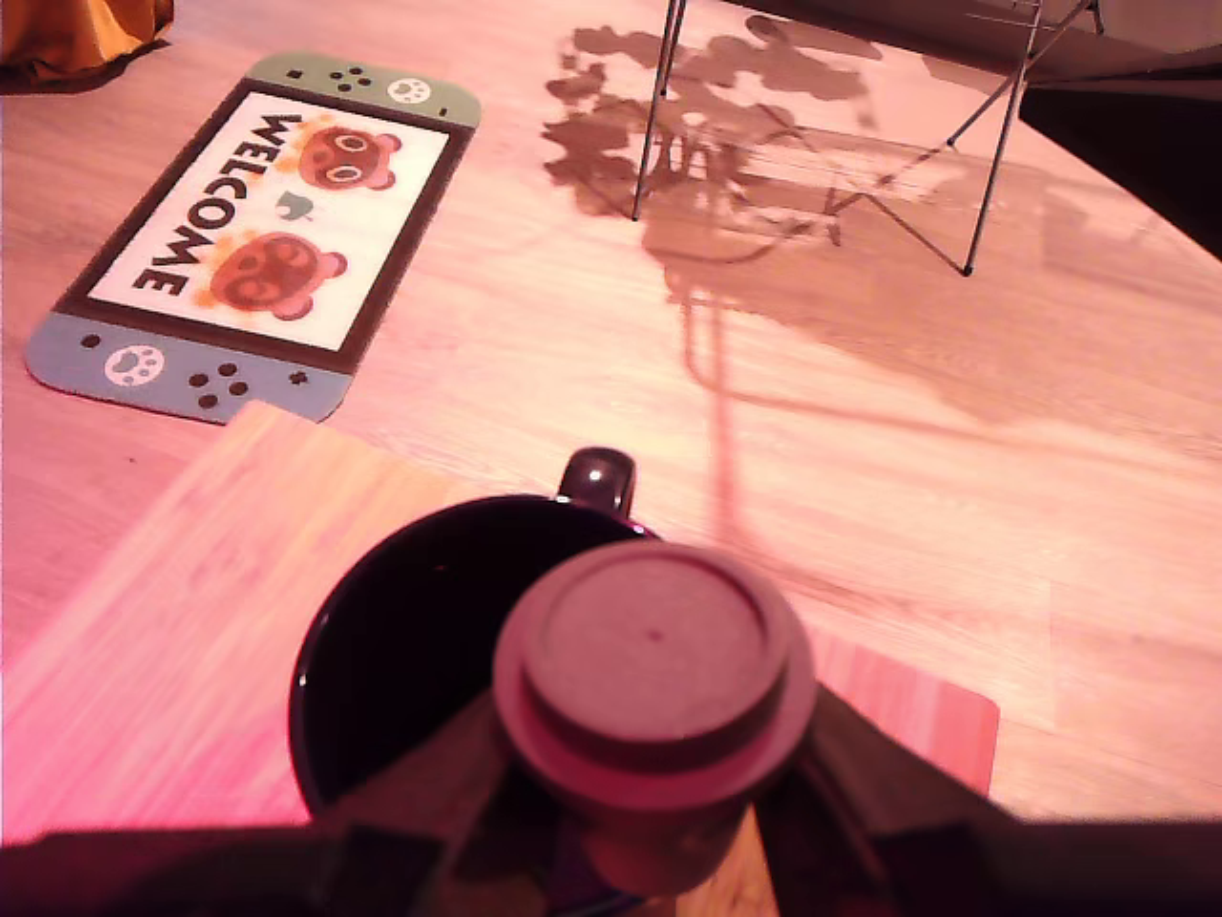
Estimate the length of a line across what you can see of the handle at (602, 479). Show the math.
Physical size: about 1.7 cm
Opposite edges: (565, 466), (633, 491)
Size in pixels = sqrt((633 - 565)^2 + (491 - 466)^2) = 72 px
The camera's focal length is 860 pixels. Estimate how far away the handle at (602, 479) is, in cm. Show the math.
Distance from the camera = focal length * physical size / size in pixels = 860 * 1.7 / 72 = 20.3 cm
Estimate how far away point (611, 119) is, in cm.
173.9
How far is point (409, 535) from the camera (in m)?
0.17
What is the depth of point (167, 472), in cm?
113.2
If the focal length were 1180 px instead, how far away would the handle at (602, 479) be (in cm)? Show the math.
Distance from the camera = focal length * physical size / size in pixels = 1180 * 1.7 / 72 = 27.9 cm
